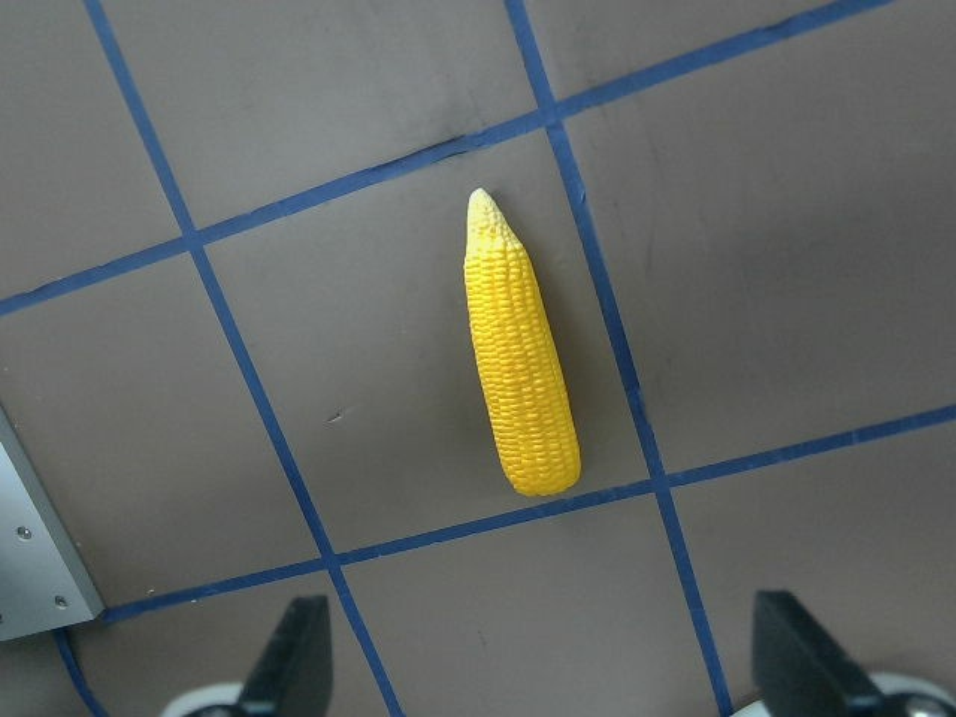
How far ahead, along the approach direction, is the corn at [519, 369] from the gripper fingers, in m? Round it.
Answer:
0.24
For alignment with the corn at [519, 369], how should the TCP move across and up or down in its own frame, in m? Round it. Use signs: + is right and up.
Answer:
0.01, 0.03
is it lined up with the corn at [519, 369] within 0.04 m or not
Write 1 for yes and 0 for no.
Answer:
1
